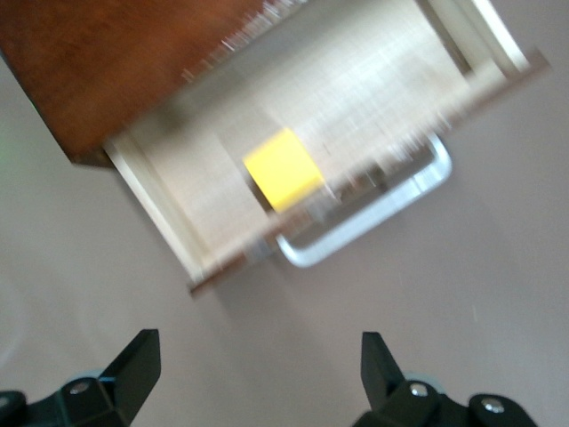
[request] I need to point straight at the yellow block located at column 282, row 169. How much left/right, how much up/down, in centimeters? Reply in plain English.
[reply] Shift it 0.8 cm right and 8.3 cm up.
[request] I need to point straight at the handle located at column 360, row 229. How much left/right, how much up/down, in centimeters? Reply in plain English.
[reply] Shift it 7.7 cm right and 3.0 cm up.
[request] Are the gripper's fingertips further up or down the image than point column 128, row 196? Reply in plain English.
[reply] The gripper's fingertips are further down in the image.
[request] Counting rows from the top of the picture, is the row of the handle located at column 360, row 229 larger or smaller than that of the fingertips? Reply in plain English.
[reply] The row number is smaller for the handle located at column 360, row 229.
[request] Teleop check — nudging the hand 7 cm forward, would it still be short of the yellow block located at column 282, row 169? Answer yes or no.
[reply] Yes
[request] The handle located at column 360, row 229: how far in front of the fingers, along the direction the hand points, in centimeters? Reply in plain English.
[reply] Close to 14.1 cm.
